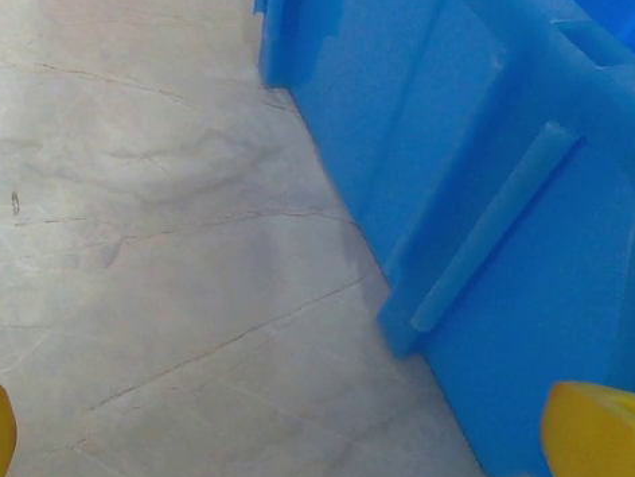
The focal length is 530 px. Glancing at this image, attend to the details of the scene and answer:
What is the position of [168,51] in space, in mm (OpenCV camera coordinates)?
(-72, -91, 248)

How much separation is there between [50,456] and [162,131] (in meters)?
0.129

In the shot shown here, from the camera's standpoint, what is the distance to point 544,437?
0.326ft

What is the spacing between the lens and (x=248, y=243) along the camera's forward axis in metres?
0.190

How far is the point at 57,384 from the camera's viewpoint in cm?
14.6

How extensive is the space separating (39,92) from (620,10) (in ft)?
0.818

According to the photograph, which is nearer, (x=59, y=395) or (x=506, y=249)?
(x=506, y=249)

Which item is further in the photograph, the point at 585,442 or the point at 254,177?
the point at 254,177

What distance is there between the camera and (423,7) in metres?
0.130

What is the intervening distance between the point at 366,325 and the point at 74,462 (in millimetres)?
96

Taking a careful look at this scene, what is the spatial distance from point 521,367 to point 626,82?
0.229ft

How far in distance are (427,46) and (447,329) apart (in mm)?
78

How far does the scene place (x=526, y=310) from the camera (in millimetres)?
122

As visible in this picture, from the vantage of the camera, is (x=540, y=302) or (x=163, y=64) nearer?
(x=540, y=302)

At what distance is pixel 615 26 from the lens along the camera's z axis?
0.761ft

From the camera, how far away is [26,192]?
182mm

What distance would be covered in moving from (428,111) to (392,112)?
0.075 feet

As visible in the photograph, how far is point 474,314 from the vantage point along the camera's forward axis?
14.1 cm

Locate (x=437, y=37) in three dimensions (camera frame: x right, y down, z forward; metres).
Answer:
(0.029, -0.048, 0.126)

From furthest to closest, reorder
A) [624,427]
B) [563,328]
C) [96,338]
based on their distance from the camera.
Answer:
[96,338] > [563,328] > [624,427]

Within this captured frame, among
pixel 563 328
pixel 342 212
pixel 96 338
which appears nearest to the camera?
pixel 563 328

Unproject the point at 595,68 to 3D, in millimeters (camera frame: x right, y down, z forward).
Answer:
(44, -27, 86)

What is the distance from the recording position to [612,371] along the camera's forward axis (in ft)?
0.320
